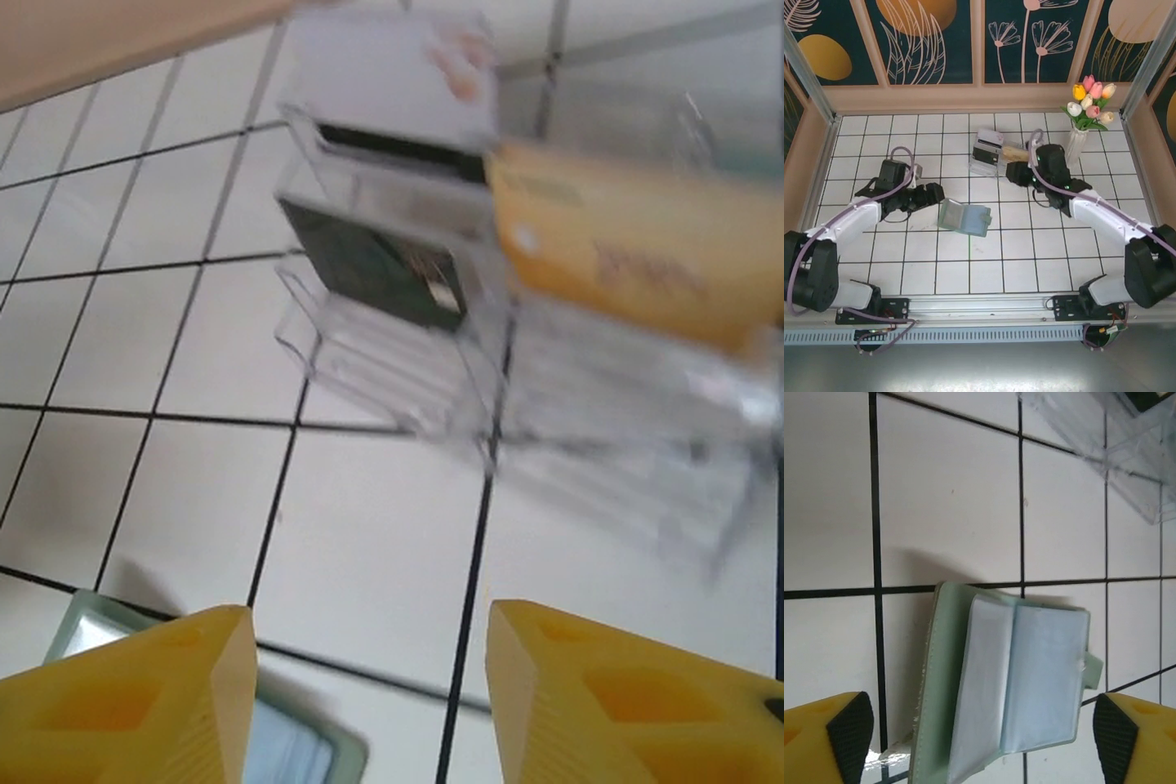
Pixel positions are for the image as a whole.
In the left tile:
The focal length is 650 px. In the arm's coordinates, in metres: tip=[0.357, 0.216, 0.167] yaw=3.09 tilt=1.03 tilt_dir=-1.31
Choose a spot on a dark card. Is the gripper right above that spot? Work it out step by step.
Dark card: at (383, 262)
Where the gripper would land: (584, 691)
Gap right in the image ≈ -0.036 m
Gap up in the image ≈ 0.146 m
Image right, in the arm's axes = (cos(yaw), sin(yaw)) = (cos(3.09), sin(3.09)) = (-0.999, 0.052)
Image up, in the arm's axes = (-sin(yaw), cos(yaw)) = (-0.052, -0.999)
Move = gap right × image right + gap up × image up = -0.036 × (-0.999, 0.052) + 0.146 × (-0.052, -0.999) = (0.028, -0.148) m
New position = tip + move = (0.357, 0.216) + (0.028, -0.148) = (0.385, 0.068) m
Distance to move = √(0.028² + (-0.148)²) = 0.151 m
Lined up (within 0.02 m)? 0.151 ≥ 0.02, so no
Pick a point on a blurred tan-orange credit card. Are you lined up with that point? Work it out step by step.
Blurred tan-orange credit card: at (652, 245)
Where the gripper would land: (584, 691)
Gap right in the image ≈ 0.053 m
Gap up in the image ≈ 0.103 m
Image right, in the arm's axes = (cos(yaw), sin(yaw)) = (cos(3.09), sin(3.09)) = (-0.999, 0.052)
Image up, in the arm's axes = (-sin(yaw), cos(yaw)) = (-0.052, -0.999)
Move = gap right × image right + gap up × image up = 0.053 × (-0.999, 0.052) + 0.103 × (-0.052, -0.999) = (-0.058, -0.100) m
New position = tip + move = (0.357, 0.216) + (-0.058, -0.100) = (0.299, 0.116) m
Distance to move = √((-0.058)² + (-0.100)²) = 0.116 m
Lined up (within 0.02 m)? 0.116 ≥ 0.02, so no
